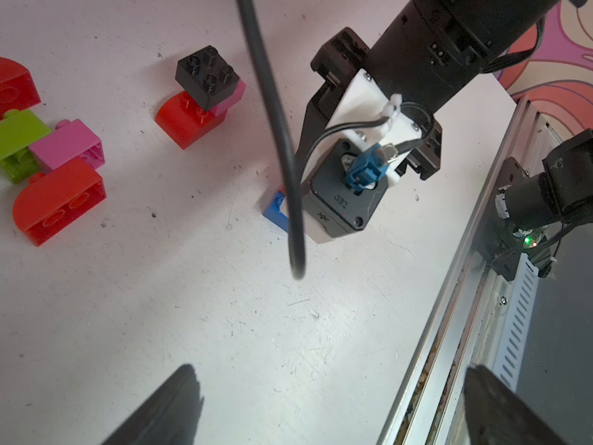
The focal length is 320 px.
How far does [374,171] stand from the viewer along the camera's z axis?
14.4 cm

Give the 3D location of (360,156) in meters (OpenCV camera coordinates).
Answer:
(0.030, -0.029, 0.145)

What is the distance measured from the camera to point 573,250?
1.570 feet

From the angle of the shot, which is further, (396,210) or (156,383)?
(396,210)

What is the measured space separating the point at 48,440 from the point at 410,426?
258 millimetres

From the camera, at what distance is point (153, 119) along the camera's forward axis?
0.269 meters

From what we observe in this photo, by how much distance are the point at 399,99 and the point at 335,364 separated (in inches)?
7.97

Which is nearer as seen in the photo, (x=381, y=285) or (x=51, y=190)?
(x=51, y=190)

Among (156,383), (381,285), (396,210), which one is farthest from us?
(396,210)

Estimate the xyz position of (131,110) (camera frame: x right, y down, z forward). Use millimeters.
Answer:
(-130, -85, 264)

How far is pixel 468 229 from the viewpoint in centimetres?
39.3

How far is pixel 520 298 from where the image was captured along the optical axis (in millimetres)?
390

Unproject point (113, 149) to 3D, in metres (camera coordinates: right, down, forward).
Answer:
(-0.135, -0.052, 0.250)

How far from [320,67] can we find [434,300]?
0.259 m

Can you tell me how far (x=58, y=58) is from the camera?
9.97 inches

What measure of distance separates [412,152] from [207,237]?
0.542 ft

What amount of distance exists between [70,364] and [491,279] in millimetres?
412

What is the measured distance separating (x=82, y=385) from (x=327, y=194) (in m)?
0.183

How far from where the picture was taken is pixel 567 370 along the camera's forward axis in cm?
38.5

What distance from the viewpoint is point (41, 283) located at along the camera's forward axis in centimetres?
21.2

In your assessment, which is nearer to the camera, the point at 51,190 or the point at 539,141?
the point at 51,190

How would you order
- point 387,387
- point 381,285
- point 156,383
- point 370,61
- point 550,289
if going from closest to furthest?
point 370,61
point 156,383
point 387,387
point 381,285
point 550,289

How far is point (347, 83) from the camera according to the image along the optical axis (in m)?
0.189
